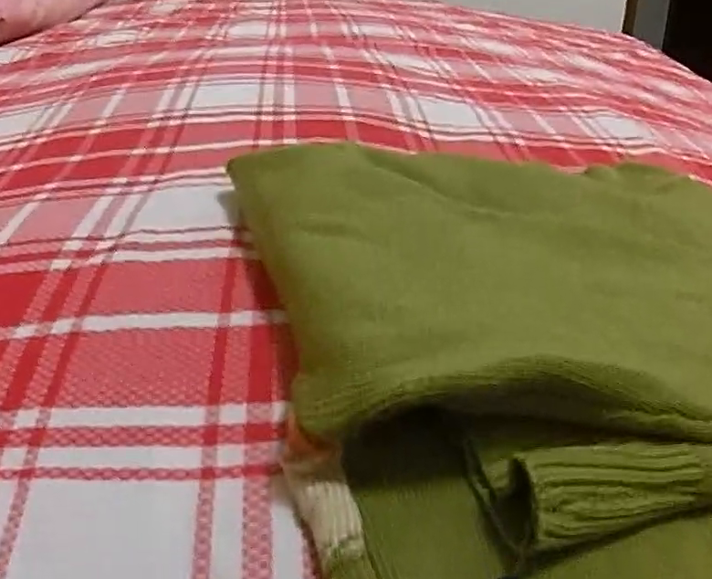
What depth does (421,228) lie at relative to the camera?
201 millimetres

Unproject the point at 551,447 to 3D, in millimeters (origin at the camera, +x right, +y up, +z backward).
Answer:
(48, -35, -124)

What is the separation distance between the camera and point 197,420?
140 mm

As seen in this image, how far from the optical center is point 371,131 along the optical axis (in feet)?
1.124

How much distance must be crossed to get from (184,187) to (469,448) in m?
0.190

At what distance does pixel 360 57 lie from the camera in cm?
51.3

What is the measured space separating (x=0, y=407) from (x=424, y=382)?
0.387 feet

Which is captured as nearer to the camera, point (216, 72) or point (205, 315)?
point (205, 315)

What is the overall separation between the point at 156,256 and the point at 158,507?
4.45 inches

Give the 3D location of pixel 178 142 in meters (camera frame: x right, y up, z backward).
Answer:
(-0.098, 0.088, -0.306)

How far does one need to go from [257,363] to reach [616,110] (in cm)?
48.2

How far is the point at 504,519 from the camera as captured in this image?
115 mm

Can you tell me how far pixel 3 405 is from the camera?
0.443 feet

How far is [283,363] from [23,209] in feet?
0.556

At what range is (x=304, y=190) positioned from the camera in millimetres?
207

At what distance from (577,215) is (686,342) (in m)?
0.084

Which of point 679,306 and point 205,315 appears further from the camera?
point 679,306

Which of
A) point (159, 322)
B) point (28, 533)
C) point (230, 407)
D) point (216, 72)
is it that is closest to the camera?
point (28, 533)

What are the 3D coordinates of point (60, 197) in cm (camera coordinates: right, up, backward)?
(-14.1, 5.2, -24.6)

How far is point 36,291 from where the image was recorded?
0.595 feet

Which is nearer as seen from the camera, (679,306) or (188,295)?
(188,295)

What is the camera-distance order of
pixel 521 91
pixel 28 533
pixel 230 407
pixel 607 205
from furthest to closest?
1. pixel 521 91
2. pixel 607 205
3. pixel 230 407
4. pixel 28 533

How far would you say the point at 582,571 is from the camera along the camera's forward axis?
11.0 centimetres
